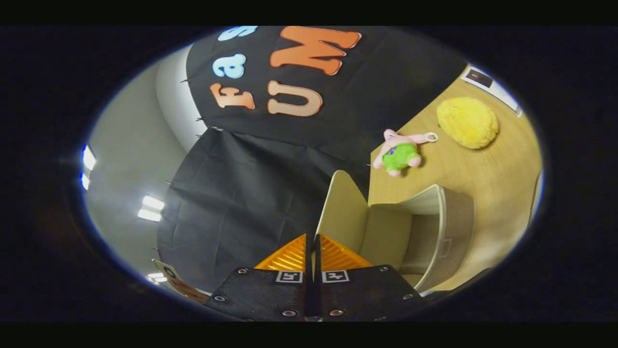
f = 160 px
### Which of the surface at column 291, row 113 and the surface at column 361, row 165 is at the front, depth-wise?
The surface at column 291, row 113

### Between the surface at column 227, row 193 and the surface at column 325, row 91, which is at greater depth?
The surface at column 227, row 193

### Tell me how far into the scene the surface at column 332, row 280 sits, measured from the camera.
66mm

